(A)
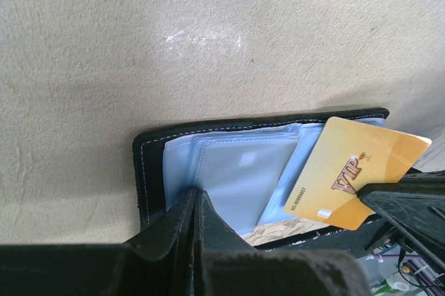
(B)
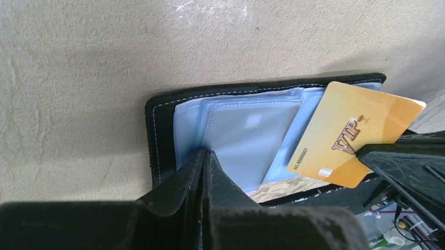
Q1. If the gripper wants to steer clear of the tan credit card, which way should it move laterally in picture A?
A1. Left

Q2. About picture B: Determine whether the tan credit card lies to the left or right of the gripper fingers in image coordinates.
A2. Right

